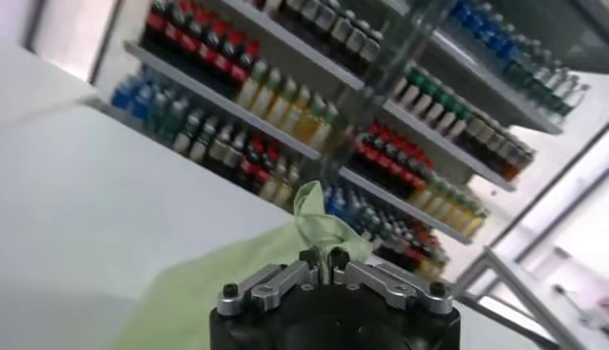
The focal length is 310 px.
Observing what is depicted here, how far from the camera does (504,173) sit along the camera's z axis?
5.334ft

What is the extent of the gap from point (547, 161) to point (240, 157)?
2.171 m

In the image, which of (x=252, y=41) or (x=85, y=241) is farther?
(x=252, y=41)

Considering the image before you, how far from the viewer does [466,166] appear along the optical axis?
1909 mm

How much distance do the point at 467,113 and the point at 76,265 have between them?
1574mm

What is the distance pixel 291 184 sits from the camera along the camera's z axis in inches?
58.37

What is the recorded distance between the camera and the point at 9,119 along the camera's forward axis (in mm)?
402

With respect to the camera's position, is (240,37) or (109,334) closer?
(109,334)

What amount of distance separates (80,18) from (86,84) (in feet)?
5.587

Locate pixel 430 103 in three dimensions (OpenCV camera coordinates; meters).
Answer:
(0.582, -0.355, 1.444)

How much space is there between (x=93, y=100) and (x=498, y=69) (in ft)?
5.254

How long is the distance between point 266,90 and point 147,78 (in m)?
0.588

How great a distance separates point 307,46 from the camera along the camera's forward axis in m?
1.248

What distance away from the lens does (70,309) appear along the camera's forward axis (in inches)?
10.59

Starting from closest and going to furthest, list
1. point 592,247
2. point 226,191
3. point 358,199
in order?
1. point 226,191
2. point 358,199
3. point 592,247

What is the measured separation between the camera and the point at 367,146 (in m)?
1.461

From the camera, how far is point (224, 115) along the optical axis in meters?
1.578

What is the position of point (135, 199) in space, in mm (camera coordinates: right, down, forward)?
(-226, 25, 417)

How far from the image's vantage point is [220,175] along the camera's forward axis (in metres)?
1.444

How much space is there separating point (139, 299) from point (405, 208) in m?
1.432

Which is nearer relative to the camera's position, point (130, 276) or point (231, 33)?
point (130, 276)

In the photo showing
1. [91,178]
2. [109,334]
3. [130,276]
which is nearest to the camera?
[109,334]

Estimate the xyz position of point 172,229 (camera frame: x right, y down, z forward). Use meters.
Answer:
(-0.174, 0.065, 0.413)
